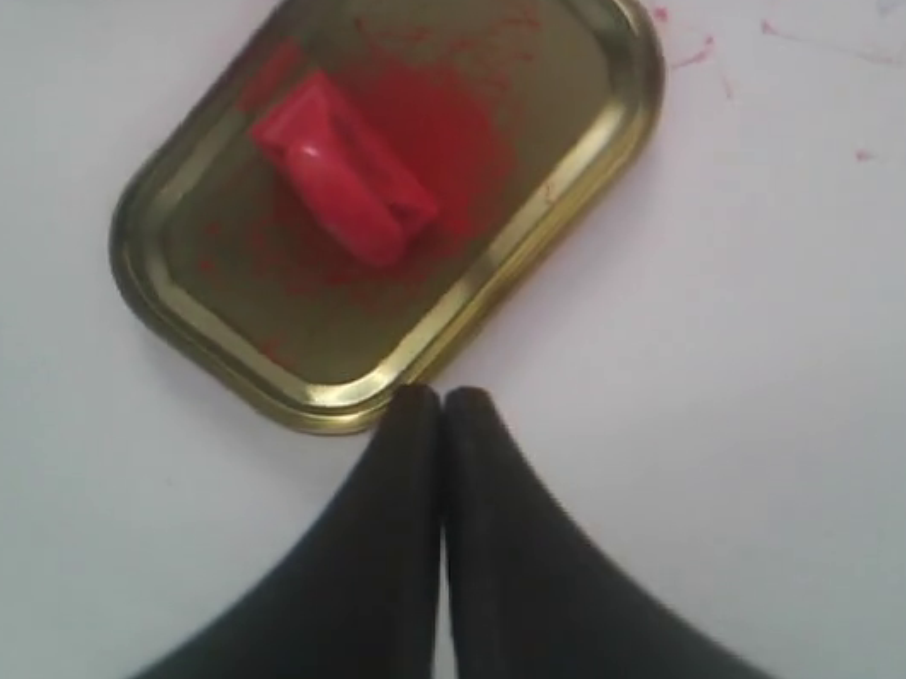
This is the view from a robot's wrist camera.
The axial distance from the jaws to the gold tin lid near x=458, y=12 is 0.112m.
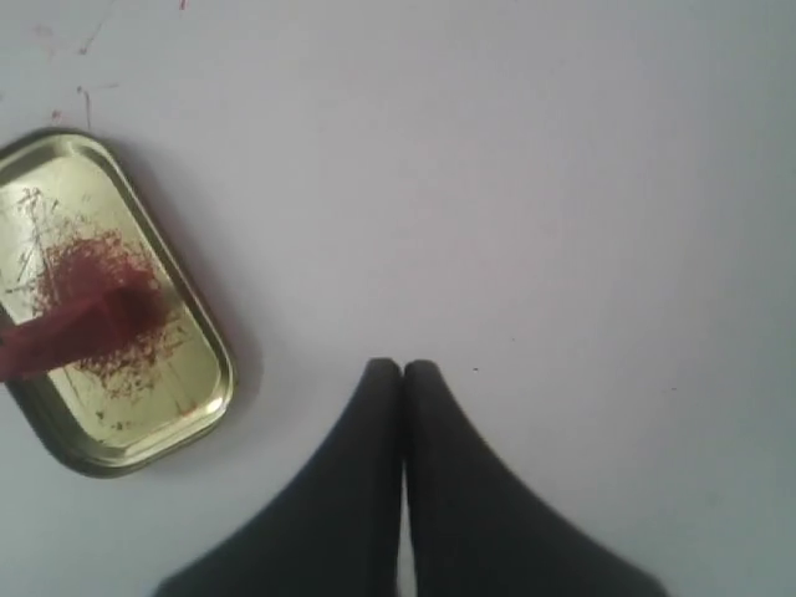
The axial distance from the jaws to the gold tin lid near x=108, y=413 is 0.117m.
